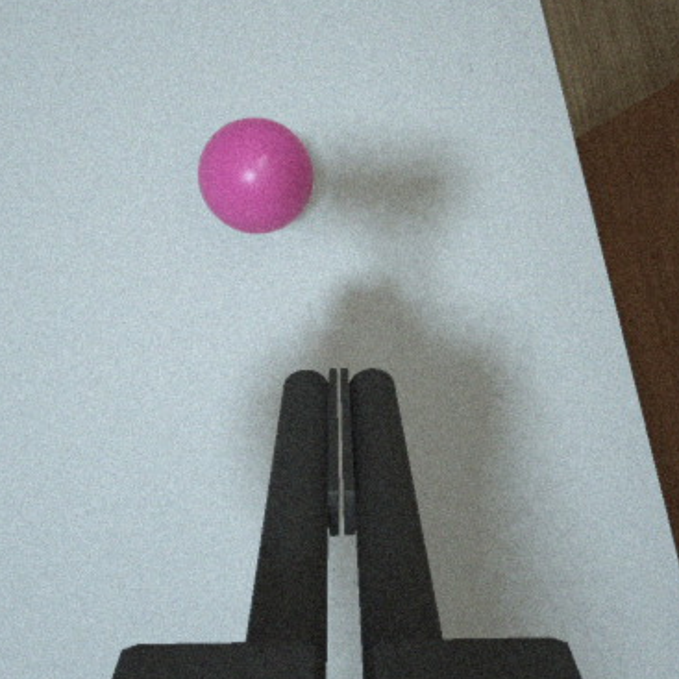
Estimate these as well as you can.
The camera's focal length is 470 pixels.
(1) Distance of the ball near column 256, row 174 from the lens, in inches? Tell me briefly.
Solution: About 5.8 inches.
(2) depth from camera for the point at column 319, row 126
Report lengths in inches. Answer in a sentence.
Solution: It's 7.8 inches away.
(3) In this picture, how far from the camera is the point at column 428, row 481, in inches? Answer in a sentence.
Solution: I'd estimate 8.1 inches.
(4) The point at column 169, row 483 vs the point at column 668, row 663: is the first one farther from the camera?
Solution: no
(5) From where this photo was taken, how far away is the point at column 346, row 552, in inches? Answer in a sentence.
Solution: The depth is 7.6 inches.
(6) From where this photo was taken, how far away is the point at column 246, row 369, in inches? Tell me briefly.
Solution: 7.3 inches, roughly.
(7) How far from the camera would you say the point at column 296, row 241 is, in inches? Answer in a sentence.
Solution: The point at column 296, row 241 sits about 7.6 inches away.
